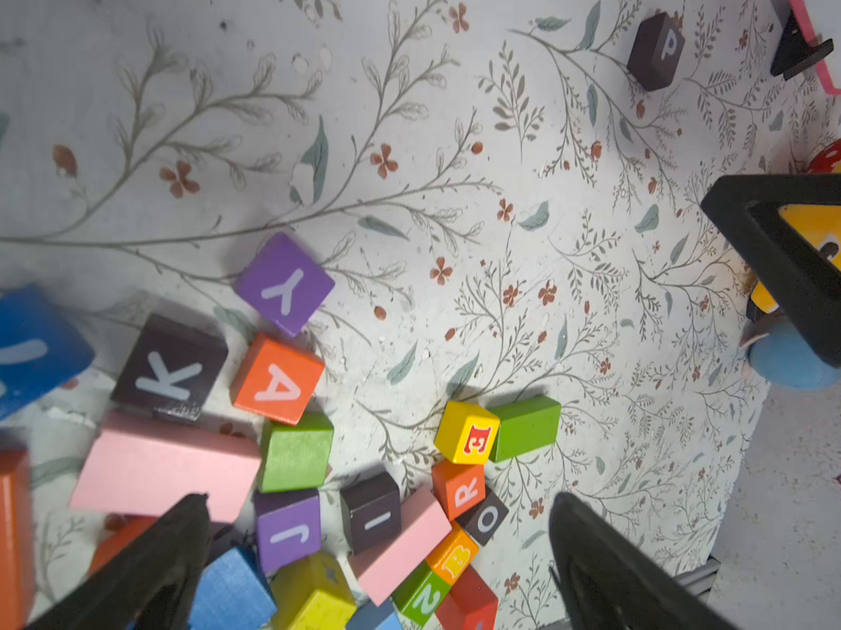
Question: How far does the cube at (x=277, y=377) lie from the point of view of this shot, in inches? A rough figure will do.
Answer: ~6 inches

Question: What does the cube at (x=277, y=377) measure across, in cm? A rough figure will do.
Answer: ~3 centimetres

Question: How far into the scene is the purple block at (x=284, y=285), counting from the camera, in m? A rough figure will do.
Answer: ~0.14 metres

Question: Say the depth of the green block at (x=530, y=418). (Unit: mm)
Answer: ~235 millimetres

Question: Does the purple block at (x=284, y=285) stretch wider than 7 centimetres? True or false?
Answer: False

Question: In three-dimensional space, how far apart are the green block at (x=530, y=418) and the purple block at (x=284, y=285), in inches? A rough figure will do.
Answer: ~7 inches

